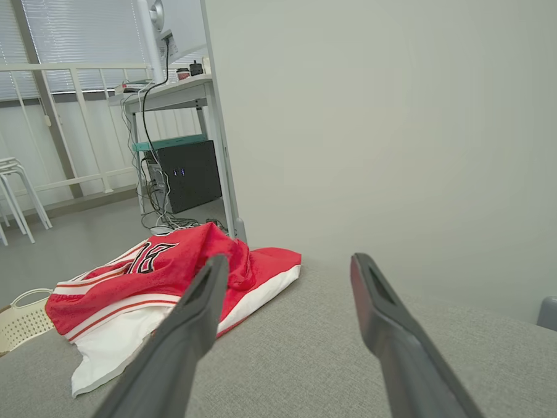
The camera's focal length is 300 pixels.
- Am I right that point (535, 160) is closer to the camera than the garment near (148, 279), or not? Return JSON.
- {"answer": false}
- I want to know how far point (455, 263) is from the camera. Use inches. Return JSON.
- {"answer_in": 24.9}
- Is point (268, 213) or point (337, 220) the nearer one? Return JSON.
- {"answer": "point (337, 220)"}
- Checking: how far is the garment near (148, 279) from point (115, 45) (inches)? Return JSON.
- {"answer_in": 113.2}
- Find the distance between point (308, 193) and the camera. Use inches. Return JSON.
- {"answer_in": 34.5}
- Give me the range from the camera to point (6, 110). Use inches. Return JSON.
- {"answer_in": 92.4}
